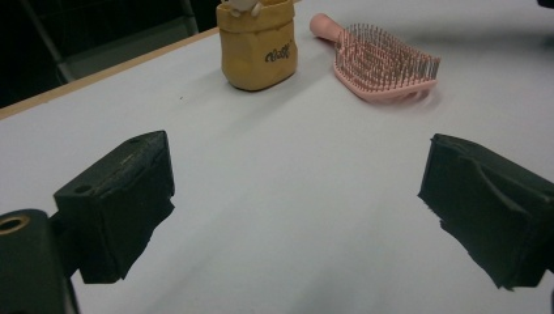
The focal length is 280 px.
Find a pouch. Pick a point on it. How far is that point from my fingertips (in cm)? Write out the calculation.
Where the fingertips would meet: at (302, 162), depth ≈ 11.2 cm
Pouch: at (258, 50), depth ≈ 27.0 cm
Forward = object depth - fingertip depth = 27.0 - 11.2 = 15.8 cm
Right of the fingertips ≈ -2.8 cm
Down from the fingertips ≈ -10.4 cm
Total distance = √(forward² + right² + down²) = √(15.8² + (-2.8)² + (-10.4)²) = 19.1 cm
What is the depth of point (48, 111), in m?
0.318
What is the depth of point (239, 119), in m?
0.260
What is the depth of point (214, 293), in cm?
13.8
